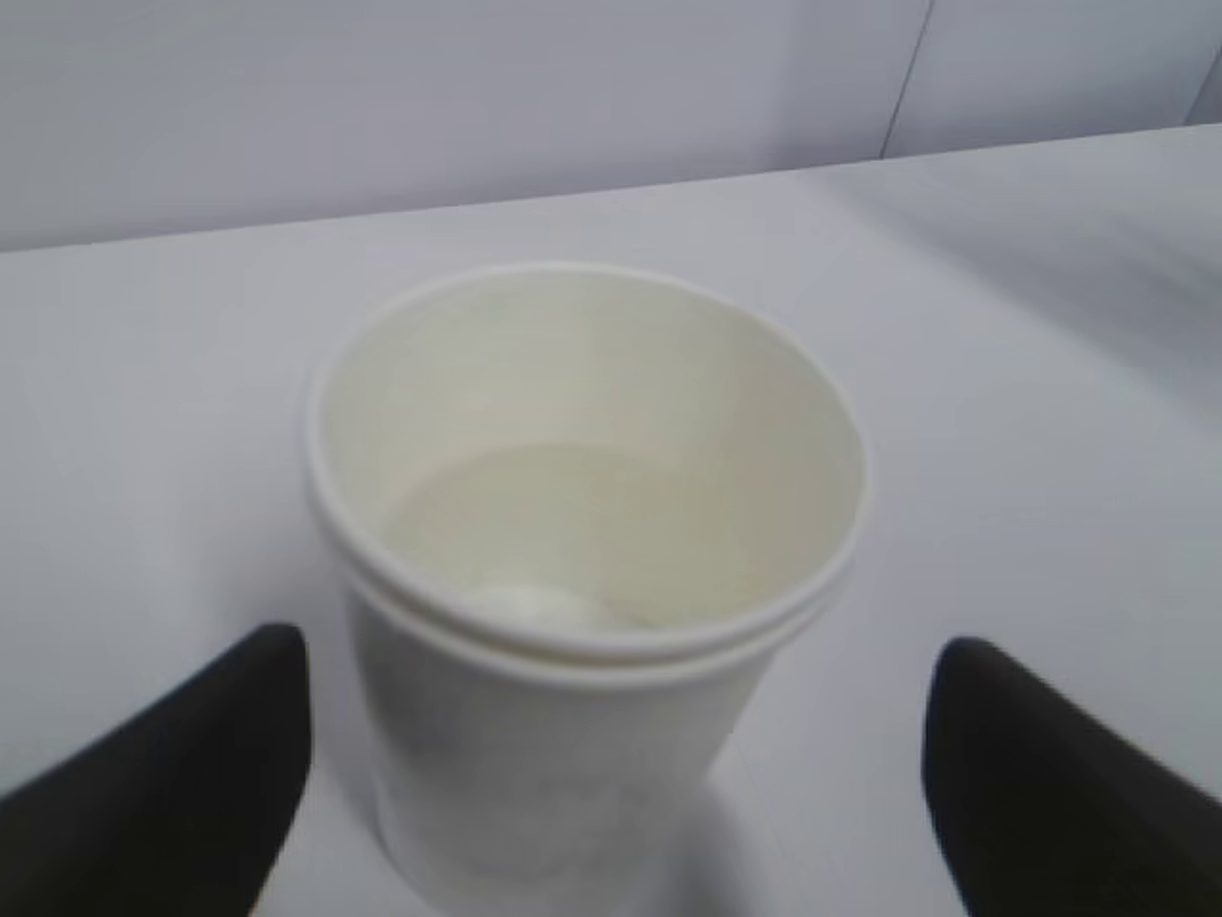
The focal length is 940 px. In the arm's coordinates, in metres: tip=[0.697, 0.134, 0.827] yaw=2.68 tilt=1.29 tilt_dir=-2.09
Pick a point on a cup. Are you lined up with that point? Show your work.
Cup: at (592, 482)
Going straight down, the gripper lands at: (566, 879)
Gap right in the picture ≈ -0.004 m
Gap up in the picture ≈ 0.047 m
Picture right, in the arm's axes = (cos(yaw), sin(yaw)) = (cos(2.68), sin(2.68)) = (-0.895, 0.445)
Picture up, in the arm's axes = (-sin(yaw), cos(yaw)) = (-0.445, -0.895)
Move = gap right × picture right + gap up × picture up = -0.004 × (-0.895, 0.445) + 0.047 × (-0.445, -0.895) = (-0.017, -0.044) m
New position = tip + move = (0.697, 0.134) + (-0.017, -0.044) = (0.680, 0.090) m
Length of the move = √((-0.017)² + (-0.044)²) = 0.047 m
Lined up (within 0.02 m)? 0.047 ≥ 0.02, so no
